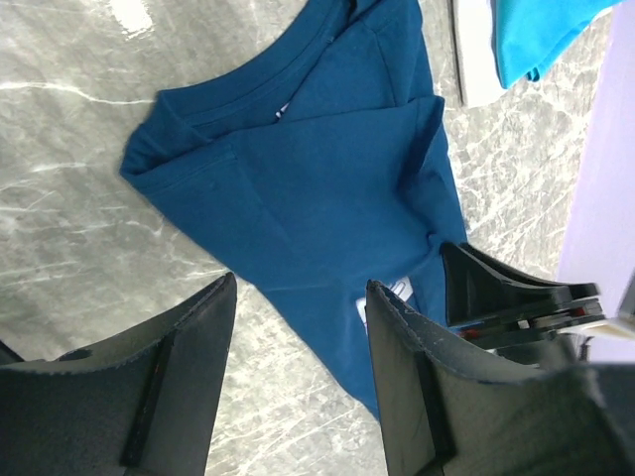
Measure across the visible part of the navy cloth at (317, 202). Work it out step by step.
True span: about 23.0 cm
Opposite edges: (245, 278), (431, 83)
Span in the image = sqrt((431 - 245)^2 + (278 - 83)^2) = 269 px
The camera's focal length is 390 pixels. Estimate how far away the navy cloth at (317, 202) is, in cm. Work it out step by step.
Depth = focal length * true span / span in the image = 390 * 23.0 / 269 = 33.3 cm
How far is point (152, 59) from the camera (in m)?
0.227
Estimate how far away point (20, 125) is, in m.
0.208
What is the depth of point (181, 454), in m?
0.092
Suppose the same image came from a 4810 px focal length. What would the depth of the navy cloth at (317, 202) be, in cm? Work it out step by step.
Depth = focal length * true span / span in the image = 4810 * 23.0 / 269 = 411.3 cm
